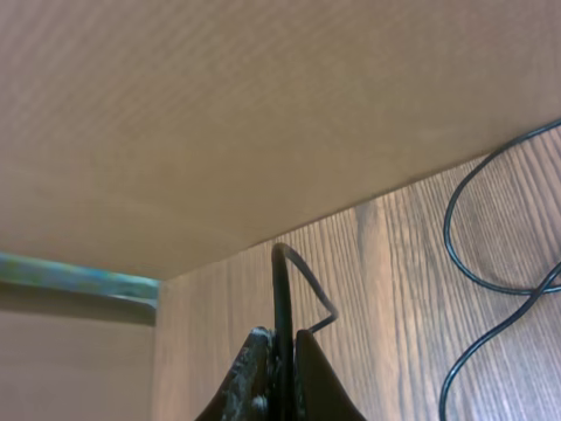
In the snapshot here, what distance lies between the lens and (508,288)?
1.026 feet

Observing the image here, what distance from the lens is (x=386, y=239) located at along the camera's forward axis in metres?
0.400

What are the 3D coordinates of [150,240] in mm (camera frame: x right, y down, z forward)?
(-161, 37, 473)

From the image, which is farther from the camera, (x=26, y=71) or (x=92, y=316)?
(x=92, y=316)

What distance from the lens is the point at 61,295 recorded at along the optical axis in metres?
0.533

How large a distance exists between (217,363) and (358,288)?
23.0 centimetres

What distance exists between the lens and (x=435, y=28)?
0.736 feet

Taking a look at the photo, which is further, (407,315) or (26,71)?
(407,315)

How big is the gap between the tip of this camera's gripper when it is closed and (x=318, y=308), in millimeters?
347

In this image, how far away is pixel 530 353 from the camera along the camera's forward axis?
0.955ft

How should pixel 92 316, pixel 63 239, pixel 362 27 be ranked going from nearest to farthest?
1. pixel 362 27
2. pixel 63 239
3. pixel 92 316

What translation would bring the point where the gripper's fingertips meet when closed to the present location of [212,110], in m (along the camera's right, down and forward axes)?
(-0.051, -0.106, 0.177)

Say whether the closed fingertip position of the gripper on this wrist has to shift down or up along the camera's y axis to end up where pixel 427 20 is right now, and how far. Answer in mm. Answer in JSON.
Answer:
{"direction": "up", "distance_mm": 146}

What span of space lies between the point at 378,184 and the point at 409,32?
192 mm

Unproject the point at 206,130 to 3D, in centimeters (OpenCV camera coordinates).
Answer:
(-5.7, -6.1, 29.2)

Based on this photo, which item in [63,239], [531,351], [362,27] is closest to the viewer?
[362,27]

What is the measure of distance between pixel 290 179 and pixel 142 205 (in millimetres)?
153

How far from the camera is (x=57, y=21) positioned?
20.2 centimetres

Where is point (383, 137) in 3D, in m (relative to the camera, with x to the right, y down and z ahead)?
(0.089, -0.063, 0.322)

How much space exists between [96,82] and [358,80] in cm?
17.1

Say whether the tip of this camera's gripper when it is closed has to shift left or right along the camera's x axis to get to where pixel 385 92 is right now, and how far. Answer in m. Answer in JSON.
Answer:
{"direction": "right", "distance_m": 0.073}

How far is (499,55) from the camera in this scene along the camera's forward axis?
0.249 metres

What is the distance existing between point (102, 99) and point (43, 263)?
13.68 inches

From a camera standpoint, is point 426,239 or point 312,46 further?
point 426,239

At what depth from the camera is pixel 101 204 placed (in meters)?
0.379

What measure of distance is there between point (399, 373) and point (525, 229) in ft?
0.565

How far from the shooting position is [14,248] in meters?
0.455
